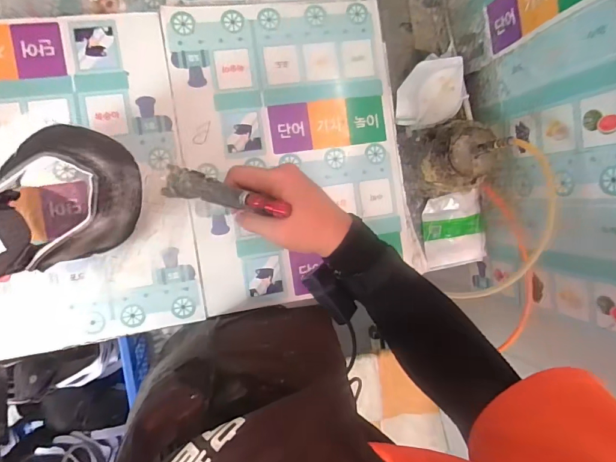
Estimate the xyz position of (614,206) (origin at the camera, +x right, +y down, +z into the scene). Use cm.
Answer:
(41.3, -3.2, 53.6)

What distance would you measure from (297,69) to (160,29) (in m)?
0.243

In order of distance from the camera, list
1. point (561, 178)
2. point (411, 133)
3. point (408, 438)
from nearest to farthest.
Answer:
1. point (561, 178)
2. point (411, 133)
3. point (408, 438)

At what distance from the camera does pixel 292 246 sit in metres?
0.391

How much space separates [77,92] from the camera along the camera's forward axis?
655mm

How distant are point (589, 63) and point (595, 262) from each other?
0.277 metres

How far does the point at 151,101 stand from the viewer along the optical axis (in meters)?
0.677

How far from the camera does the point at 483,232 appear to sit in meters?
0.792

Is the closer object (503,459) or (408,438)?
(503,459)

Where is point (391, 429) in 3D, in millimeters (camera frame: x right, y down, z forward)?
(244, 579, 1163)

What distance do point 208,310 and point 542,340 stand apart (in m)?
0.580

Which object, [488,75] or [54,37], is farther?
[488,75]

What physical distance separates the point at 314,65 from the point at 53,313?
623mm

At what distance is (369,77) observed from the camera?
2.452ft

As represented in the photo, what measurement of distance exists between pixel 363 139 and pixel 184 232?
36.7cm

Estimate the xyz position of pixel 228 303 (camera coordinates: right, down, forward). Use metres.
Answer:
(-0.141, 0.128, 0.707)

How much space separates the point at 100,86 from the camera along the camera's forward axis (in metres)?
0.661

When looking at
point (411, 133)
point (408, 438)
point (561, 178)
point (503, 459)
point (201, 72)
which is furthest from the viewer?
point (408, 438)

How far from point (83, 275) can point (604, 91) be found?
82.0cm

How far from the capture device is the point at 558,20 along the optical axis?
569 mm

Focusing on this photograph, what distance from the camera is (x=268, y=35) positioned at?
712 millimetres

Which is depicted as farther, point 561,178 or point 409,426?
point 409,426

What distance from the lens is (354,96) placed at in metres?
0.737
